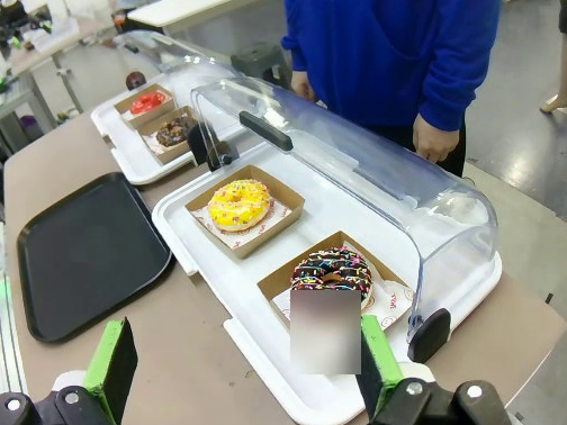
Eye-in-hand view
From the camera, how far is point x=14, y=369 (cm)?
63 cm
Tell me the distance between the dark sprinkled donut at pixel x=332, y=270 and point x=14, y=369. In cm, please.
66 cm
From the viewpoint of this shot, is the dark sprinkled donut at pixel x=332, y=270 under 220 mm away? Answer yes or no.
No
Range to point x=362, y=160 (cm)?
39 cm
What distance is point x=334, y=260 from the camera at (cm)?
47 cm
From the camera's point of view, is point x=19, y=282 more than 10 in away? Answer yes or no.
Yes
